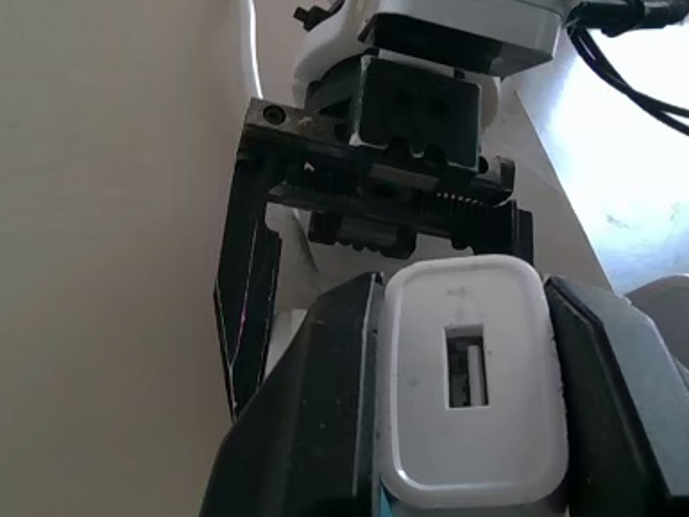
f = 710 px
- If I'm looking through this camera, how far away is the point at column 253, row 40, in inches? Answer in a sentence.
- Relative to the camera, the point at column 253, row 40 sits at a depth of 12.7 in.
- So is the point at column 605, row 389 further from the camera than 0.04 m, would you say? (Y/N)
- Y
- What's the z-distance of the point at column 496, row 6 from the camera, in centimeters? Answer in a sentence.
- The point at column 496, row 6 is at a depth of 14.5 cm.
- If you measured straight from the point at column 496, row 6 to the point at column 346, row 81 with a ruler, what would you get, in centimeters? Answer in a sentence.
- Taking depth into account, the point at column 496, row 6 and the point at column 346, row 81 are 6.3 cm apart.
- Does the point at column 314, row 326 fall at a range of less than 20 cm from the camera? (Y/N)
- Y
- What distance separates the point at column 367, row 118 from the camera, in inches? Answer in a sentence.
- The distance between the lens and the point at column 367, row 118 is 7.1 in.
